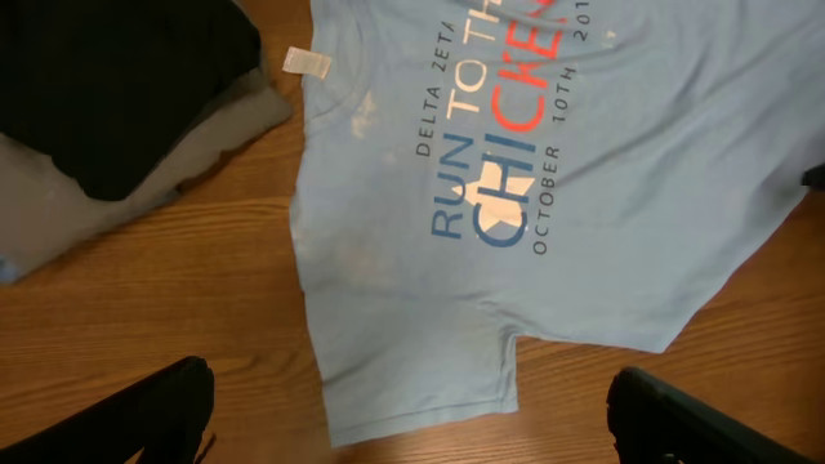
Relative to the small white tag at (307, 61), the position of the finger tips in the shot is lower.
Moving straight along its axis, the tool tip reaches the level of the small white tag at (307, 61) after 39.2 centimetres.
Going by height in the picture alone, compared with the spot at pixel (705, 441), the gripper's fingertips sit higher.
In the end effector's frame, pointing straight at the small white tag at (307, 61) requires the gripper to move up.
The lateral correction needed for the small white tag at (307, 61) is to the left.
